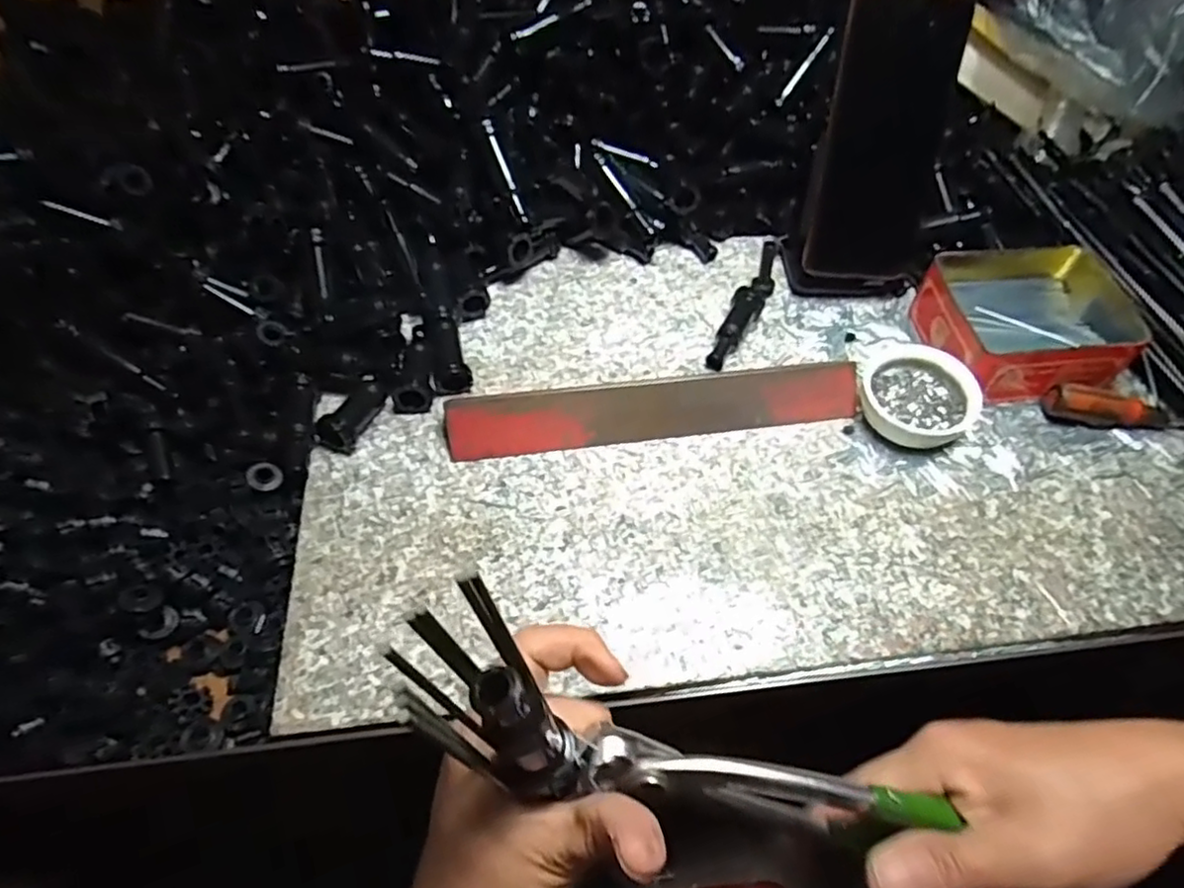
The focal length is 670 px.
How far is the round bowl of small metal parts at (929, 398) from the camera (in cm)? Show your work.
Endpoints: (857, 397), (983, 397)
Real size ≈ 8.1 cm
Size in the image = 983 − 857 = 126 px
Depth = focal length × real size ÷ size in the image = 670 × 8.1 ÷ 126 = 43.1 cm
